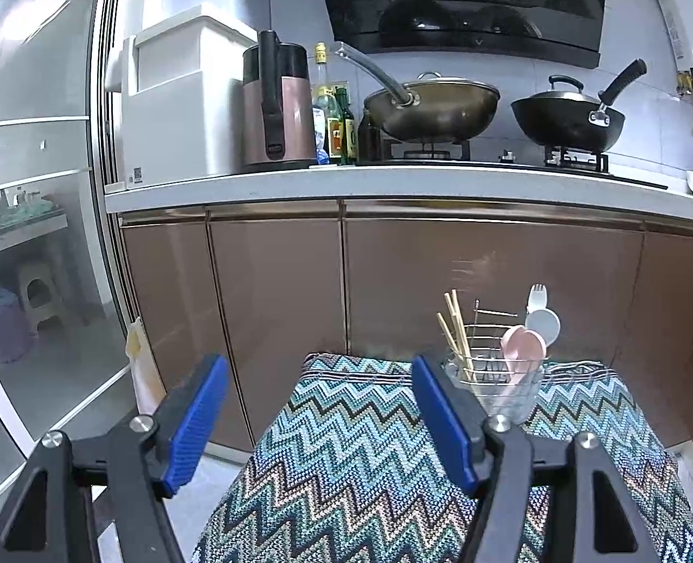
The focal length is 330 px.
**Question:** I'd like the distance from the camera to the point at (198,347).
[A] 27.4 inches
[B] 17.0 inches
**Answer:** A

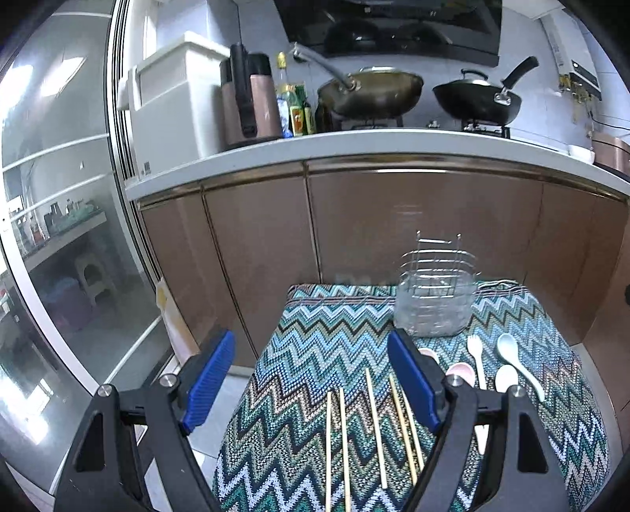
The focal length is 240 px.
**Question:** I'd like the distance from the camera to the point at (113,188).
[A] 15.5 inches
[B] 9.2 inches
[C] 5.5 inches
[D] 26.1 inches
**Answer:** D

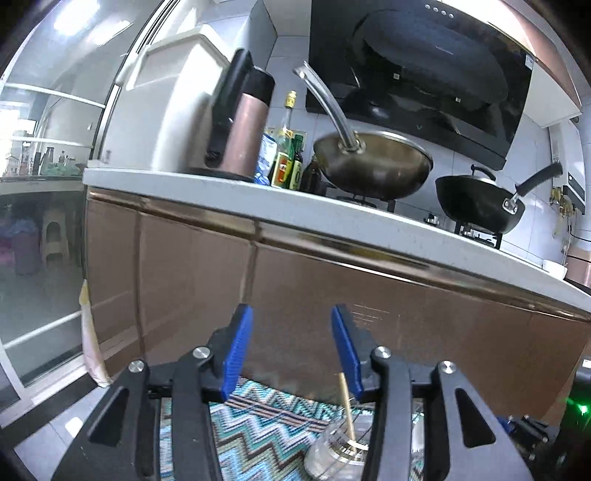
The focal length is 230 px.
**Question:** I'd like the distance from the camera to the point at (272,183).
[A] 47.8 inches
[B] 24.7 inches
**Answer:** B

